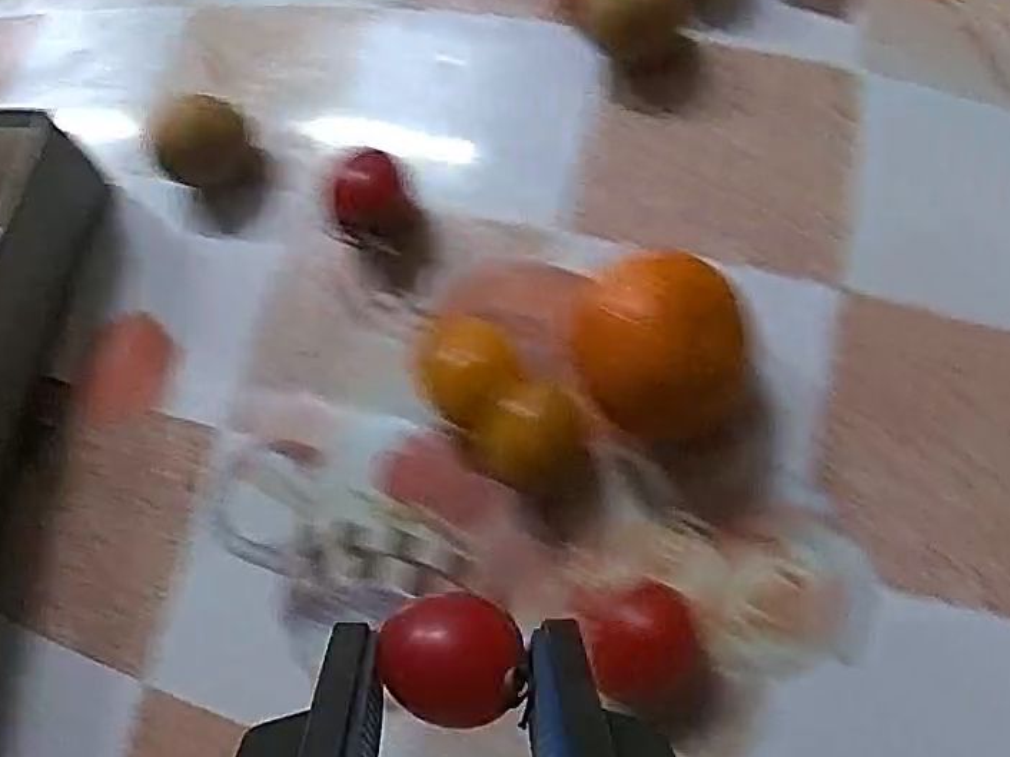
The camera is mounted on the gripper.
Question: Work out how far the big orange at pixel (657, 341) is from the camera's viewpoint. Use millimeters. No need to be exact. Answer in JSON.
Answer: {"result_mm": 158}

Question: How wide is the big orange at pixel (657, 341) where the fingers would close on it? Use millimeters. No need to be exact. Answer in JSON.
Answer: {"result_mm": 34}

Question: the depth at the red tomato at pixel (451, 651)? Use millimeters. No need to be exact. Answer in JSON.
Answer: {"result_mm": 113}

